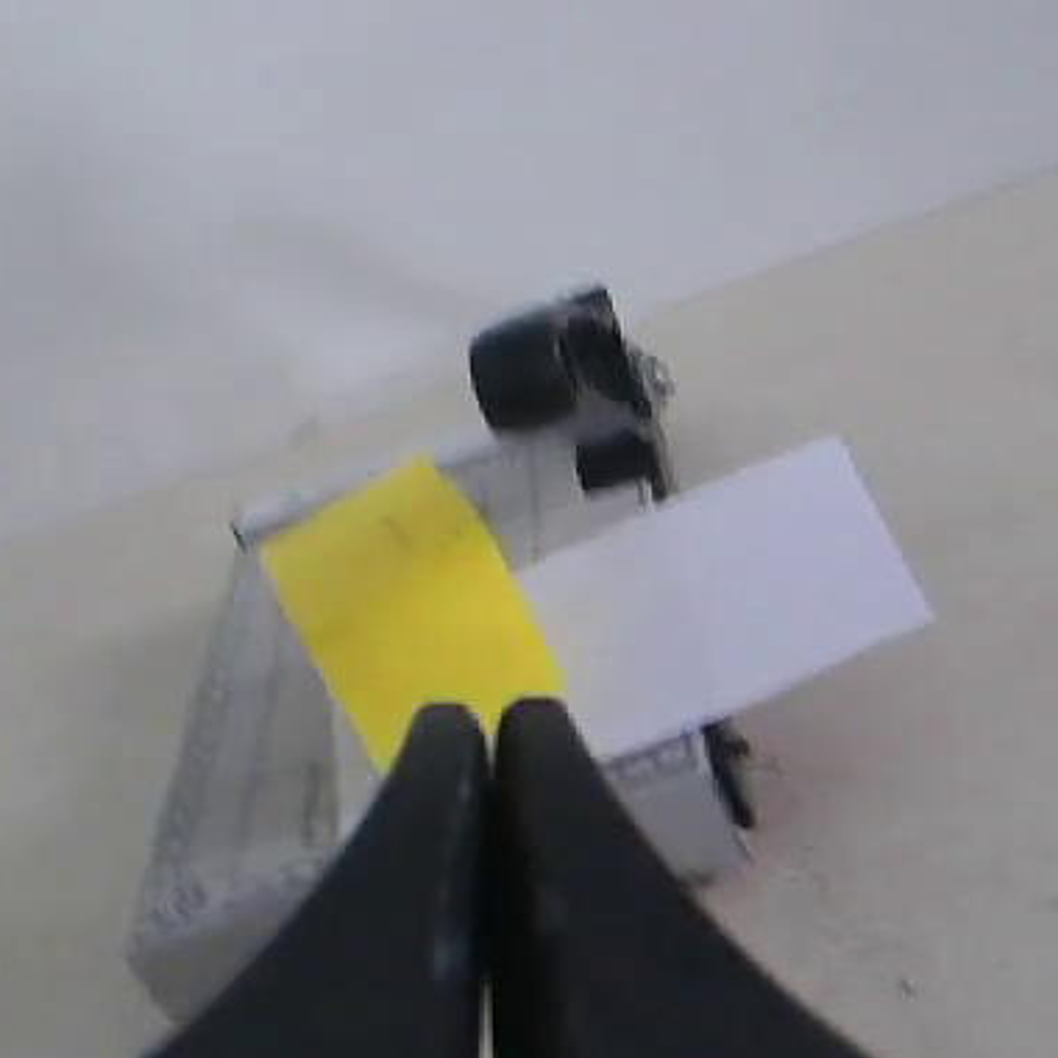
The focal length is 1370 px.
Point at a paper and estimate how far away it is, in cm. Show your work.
Position in the image: (399, 588)
Endpoints: (319, 668), (507, 566)
Size in pixels = √((507 - 319)² + (668 - 566)²) = 214 px
Real size ≈ 6.0 cm
Distance = focal length · real size / size in pixels = 1370 · 6.0 / 214 = 38.4 cm
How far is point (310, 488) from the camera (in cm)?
58.3
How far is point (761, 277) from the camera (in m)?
0.683
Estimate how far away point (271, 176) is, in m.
0.665
